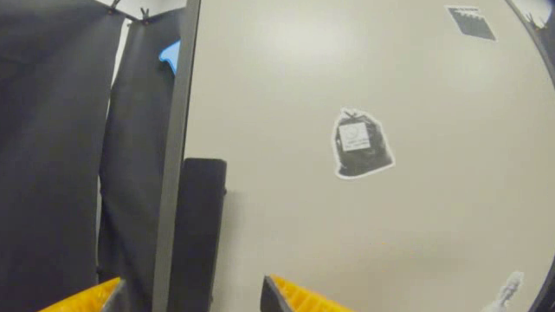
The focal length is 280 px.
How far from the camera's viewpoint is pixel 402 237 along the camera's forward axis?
0.543 ft

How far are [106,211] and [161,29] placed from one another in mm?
855

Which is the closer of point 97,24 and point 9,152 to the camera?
point 9,152

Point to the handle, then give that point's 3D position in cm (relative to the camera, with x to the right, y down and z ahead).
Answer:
[196,247], at (-4.9, 6.7, 16.4)

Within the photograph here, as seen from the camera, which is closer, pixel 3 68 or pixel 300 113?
pixel 300 113

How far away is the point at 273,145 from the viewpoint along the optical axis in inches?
7.77

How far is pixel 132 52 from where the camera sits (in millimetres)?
974

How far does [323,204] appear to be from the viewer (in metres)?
0.182

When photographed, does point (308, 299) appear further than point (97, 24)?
No

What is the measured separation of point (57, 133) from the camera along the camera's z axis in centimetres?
70.8

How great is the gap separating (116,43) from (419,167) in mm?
1254

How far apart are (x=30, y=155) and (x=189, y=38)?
2.647 ft

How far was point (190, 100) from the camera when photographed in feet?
0.724

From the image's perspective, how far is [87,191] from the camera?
796 mm

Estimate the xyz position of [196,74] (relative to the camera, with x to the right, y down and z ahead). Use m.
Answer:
(-0.066, -0.081, 0.224)

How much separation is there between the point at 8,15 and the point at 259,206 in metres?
1.131

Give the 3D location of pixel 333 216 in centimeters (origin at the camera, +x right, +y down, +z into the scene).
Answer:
(3.9, 4.4, 17.9)

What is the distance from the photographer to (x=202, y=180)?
0.558 feet
